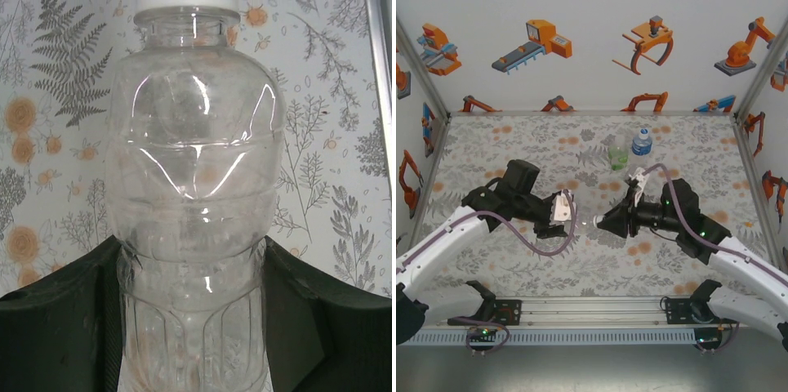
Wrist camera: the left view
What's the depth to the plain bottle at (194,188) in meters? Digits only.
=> 0.088
